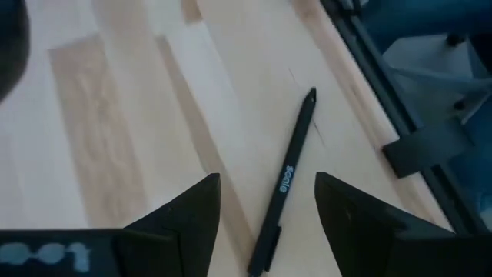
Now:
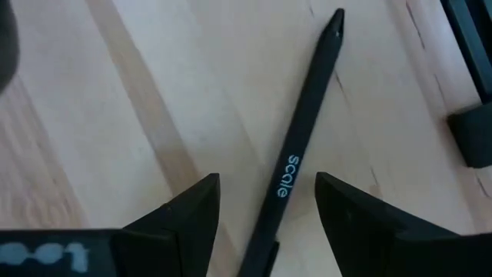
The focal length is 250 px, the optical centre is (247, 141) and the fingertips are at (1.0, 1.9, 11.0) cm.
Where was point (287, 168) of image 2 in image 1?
[286, 173]
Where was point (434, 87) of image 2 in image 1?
[372, 131]
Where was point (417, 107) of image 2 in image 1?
[363, 142]
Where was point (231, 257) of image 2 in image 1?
[248, 236]
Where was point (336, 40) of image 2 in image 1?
[312, 103]
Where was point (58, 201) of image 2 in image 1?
[134, 200]
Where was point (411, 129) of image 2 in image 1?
[361, 155]
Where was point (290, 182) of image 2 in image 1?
[288, 183]
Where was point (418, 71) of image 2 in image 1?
[361, 122]
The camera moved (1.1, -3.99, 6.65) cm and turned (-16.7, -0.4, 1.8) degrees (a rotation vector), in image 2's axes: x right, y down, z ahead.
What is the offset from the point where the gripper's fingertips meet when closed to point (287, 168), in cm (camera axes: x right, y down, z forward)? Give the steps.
Match in image 1: (286, 173)
Lens distortion: small
Corrected for the turn = (286, 173) rotated by (16.7, 0.4, -1.8) degrees = (288, 98)
Disparity in y = 98 - 168 = -70 px
Pixels from centre = 98 - 141 = -43 px
Depth = (focal length · move down - pixels from centre · move ahead) / disparity = (250 · (-3.99) - (-43) · 6.65) / (-70) = (-997.5 - (-285.95)) / (-70) = -711.55 / (-70) = 10.2 cm
Right of the camera = (x - centre x) · depth / focal length = (287 - 247) · 10.2 / 250 = 1.6 cm
Down from the camera = (y - centre y) · depth / focal length = (168 - 141) · 10.2 / 250 = 1.1 cm
From the fingertips = (right, down, depth) - fingertips = (1.6, 1.1, 10.2) - (1.0, 1.9, 11.0) = (0.6, -0.8, -0.8) cm
Between the fingers? maybe
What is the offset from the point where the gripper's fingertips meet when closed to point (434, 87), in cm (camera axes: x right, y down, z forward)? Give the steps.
Match in image 1: (372, 131)
Lens distortion: small
Corrected for the turn = (372, 131) rotated by (16.7, 0.4, -1.8) degrees = (380, 50)
Disparity in x = 380 - 434 = -54 px
Pixels from centre = 380 - 247 = 133 px
Depth = (focal length · move right - pixels from centre · move ahead) / disparity = (250 · 1.1 - 133 · 6.65) / (-54) = (275 - 884.45) / (-54) = -609.45 / (-54) = 11.3 cm
Right of the camera ≈ 8.6 cm
Down from the camera ≈ -2.5 cm
From the fingertips = (right, down, depth) - fingertips = (8.6, -2.5, 11.3) - (1.0, 1.9, 11.0) = (7.6, -4.4, 0.3) cm
Between the fingers? no
